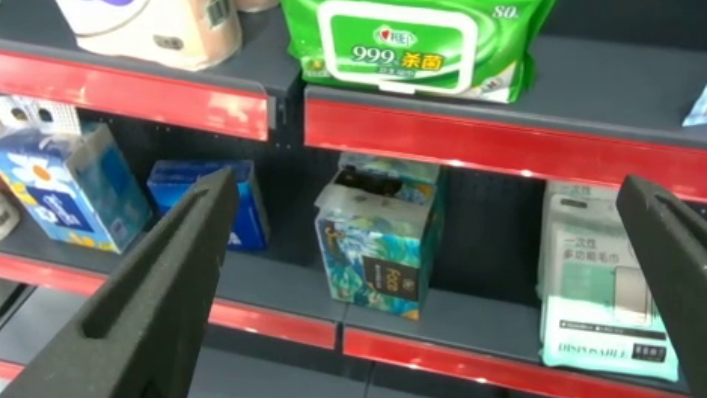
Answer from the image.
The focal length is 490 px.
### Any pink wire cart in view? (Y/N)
N

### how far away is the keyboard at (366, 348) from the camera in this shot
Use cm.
no keyboard visible

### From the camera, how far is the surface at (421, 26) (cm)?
35.0

